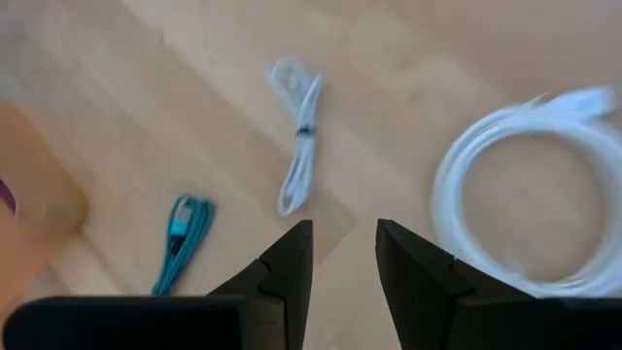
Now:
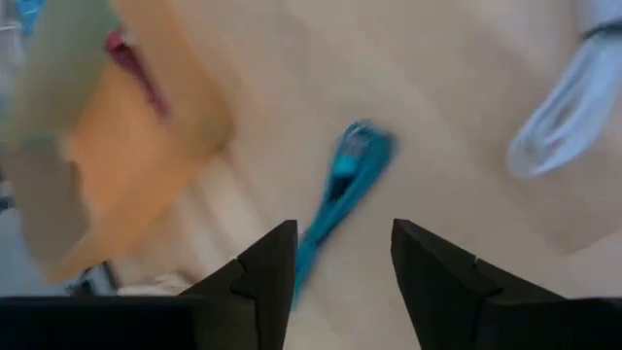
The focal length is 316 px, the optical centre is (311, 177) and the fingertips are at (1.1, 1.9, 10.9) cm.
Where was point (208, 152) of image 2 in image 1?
[64, 235]
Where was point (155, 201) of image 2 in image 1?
[10, 286]
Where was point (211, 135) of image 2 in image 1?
[64, 220]
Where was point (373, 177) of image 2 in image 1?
[200, 233]
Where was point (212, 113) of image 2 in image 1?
[67, 200]
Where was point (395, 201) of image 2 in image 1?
[219, 249]
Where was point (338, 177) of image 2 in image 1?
[174, 237]
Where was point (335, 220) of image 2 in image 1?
[176, 271]
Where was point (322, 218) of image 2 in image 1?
[165, 272]
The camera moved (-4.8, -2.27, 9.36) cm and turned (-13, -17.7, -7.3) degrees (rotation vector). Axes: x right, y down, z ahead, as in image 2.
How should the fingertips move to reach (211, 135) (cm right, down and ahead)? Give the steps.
Same point in image 1: (64, 220)
Lens distortion: small, but there's too little parallax to triangulate reliably
Estimated depth ≈ 24.5 cm
Right of the camera = (x − centre x) × depth ÷ focal length = (211 − 311) × 24.5 ÷ 316 = -7.8 cm
Down from the camera = (y − centre y) × depth ÷ focal length = (135 − 177) × 24.5 ÷ 316 = -3.3 cm
Offset = (right, down, depth) − fingertips = (-7.8, -3.3, 24.5) − (1.1, 1.9, 10.9) = (-8.9, -5.2, 13.6) cm
Between the fingers? no
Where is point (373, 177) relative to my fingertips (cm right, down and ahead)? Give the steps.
Same point in image 1: (200, 233)
Lens distortion: small
Without the rotation = (200, 233) rotated by (13, 17.7, 7.3) degrees = (301, 152)
Shift in x = 301 − 373 = -72 px
Pixels from centre = 301 − 311 = -10 px
Depth = (focal length × move right − pixels from centre × move ahead) ÷ shift = (316 × (-4.8) − (-10) × 9.36) ÷ (-72) = (-1516.8 − (-93.6)) ÷ (-72) = -1423.2 ÷ (-72) = 19.8 cm
Right of the camera = (x − centre x) × depth ÷ focal length = (373 − 311) × 19.8 ÷ 316 = 3.9 cm
Down from the camera = (y − centre y) × depth ÷ focal length = (177 − 177) × 19.8 ÷ 316 = 0.0 cm
Offset = (right, down, depth) − fingertips = (3.9, 0.0, 19.8) − (1.1, 1.9, 10.9) = (2.8, -1.9, 8.9) cm
Between the fingers? no
